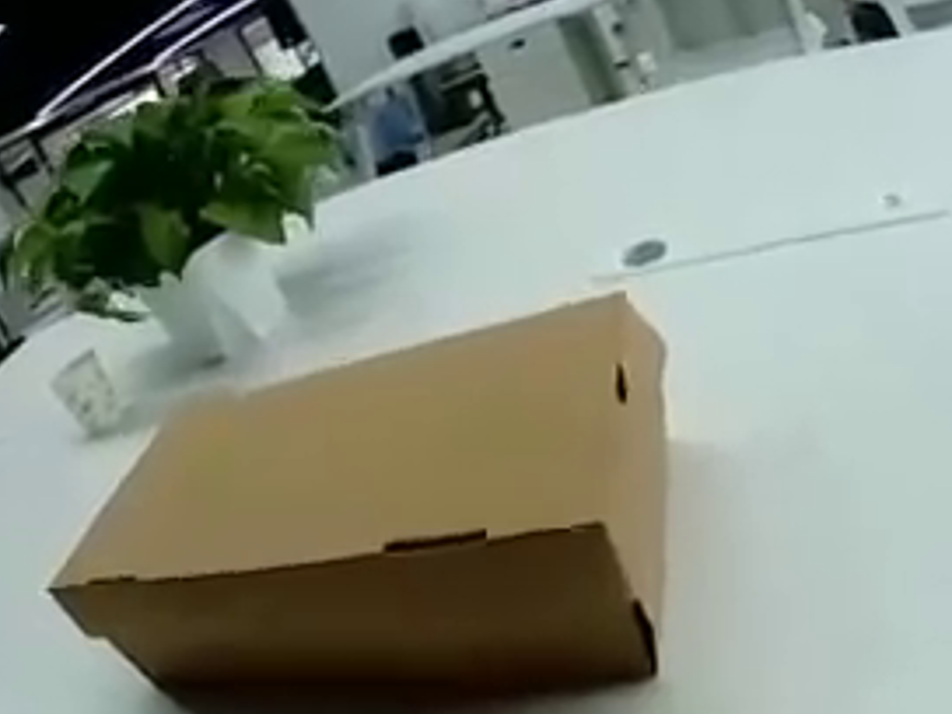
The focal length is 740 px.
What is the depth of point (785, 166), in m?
0.58
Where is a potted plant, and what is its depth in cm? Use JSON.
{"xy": [173, 194], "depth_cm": 69.8}
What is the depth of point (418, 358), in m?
0.37
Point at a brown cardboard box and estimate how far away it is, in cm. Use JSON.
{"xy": [435, 516], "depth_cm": 26.6}
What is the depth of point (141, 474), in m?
0.43
